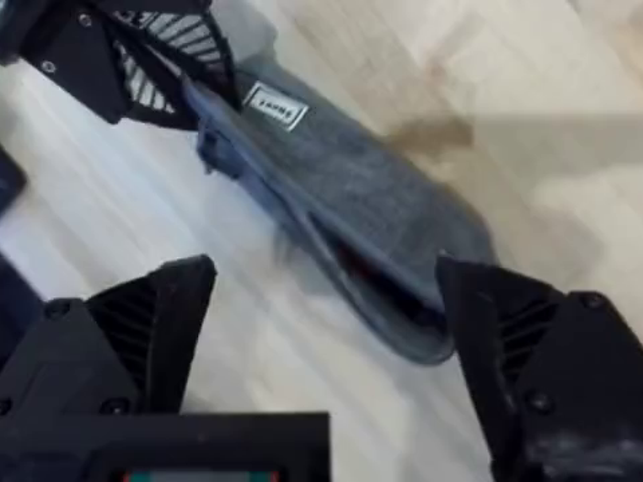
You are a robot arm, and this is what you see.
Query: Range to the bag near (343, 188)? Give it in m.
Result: 0.264m
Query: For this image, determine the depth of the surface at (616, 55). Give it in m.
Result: 0.291m
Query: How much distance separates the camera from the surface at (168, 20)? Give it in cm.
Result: 25.4cm
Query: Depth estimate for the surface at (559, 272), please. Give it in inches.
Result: 12.9in
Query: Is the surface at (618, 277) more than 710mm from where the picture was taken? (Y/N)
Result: N
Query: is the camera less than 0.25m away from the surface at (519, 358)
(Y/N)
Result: Y
